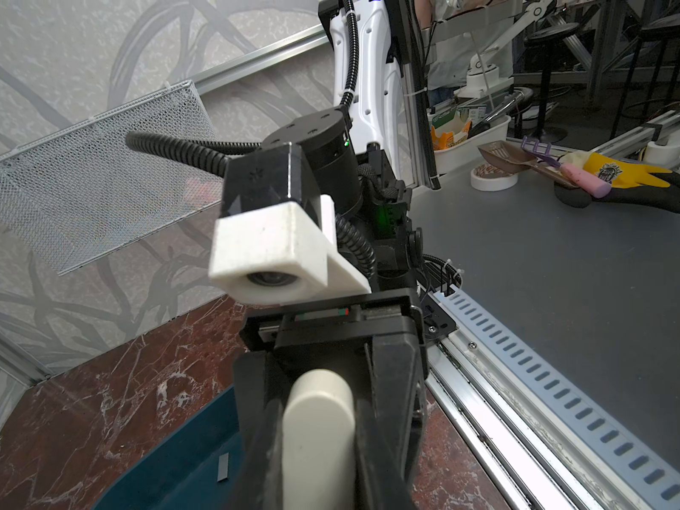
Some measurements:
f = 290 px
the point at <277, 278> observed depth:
0.088 meters
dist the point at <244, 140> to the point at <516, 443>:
0.615 meters
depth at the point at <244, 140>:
0.580 meters
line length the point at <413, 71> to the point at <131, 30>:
0.527 meters
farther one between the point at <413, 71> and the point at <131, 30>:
The point at <413, 71>
